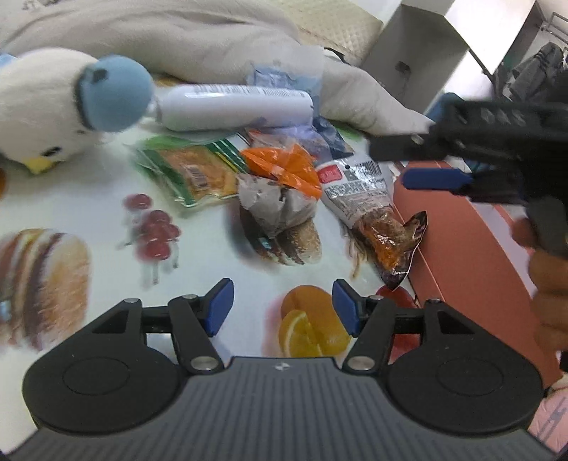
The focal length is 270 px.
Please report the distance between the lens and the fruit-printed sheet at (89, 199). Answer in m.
0.178 m
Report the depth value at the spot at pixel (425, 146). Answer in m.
0.108 m
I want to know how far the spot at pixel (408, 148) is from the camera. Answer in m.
0.115 m
